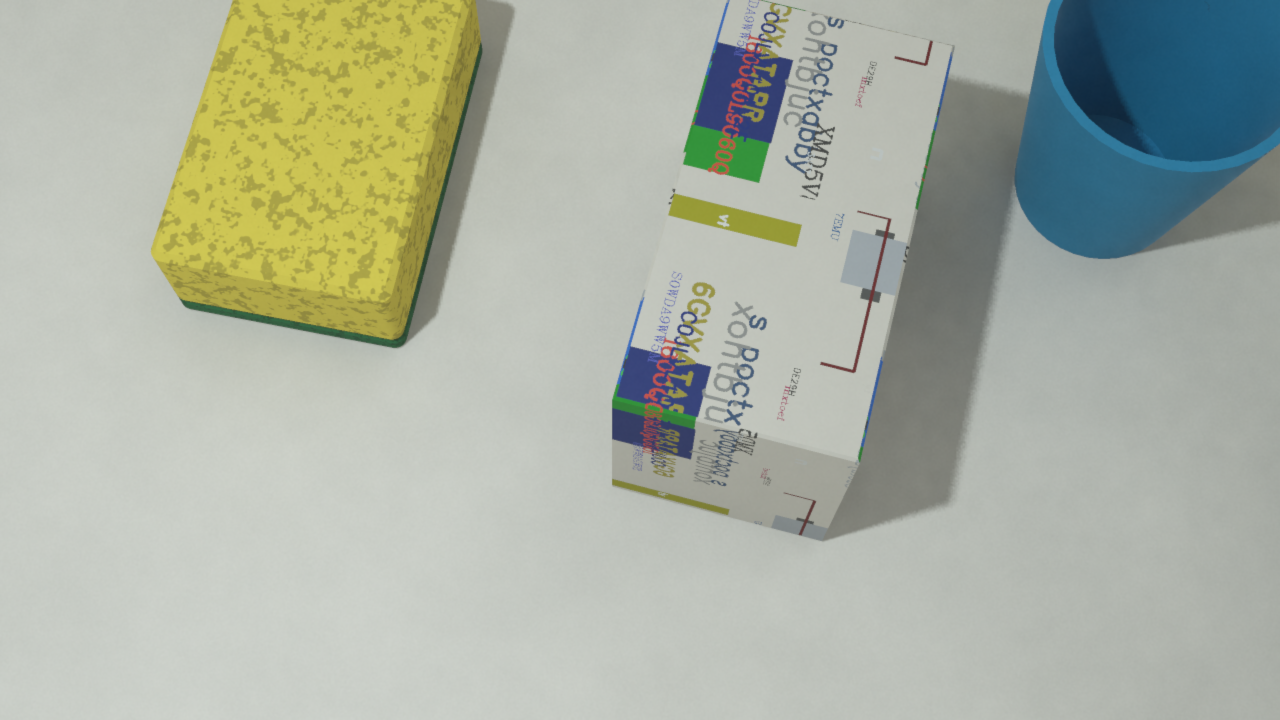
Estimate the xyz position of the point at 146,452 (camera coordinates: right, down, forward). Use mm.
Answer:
(-142, 27, 476)

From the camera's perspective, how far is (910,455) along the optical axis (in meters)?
0.48

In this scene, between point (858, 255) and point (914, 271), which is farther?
point (914, 271)

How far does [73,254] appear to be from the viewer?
497mm

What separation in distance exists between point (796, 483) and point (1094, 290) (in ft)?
0.43

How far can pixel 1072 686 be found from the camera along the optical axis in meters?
0.46

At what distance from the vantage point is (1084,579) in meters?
0.47

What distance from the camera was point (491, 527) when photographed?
470 millimetres

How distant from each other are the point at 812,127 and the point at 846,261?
3.9 centimetres

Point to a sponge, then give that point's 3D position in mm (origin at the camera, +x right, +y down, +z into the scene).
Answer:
(321, 163), at (-90, -56, 467)

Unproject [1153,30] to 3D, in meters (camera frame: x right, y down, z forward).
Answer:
(0.149, -0.095, 0.478)

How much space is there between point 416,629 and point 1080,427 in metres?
0.20

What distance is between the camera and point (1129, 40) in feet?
1.59

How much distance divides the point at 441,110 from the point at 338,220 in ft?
0.15

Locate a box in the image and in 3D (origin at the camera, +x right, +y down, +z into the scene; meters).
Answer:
(778,268), at (0.035, -0.023, 0.414)

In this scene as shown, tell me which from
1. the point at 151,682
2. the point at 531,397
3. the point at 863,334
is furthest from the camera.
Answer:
the point at 531,397

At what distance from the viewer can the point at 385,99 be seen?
474mm

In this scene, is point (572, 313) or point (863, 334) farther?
point (572, 313)

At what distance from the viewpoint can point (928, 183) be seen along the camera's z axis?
1.674 ft
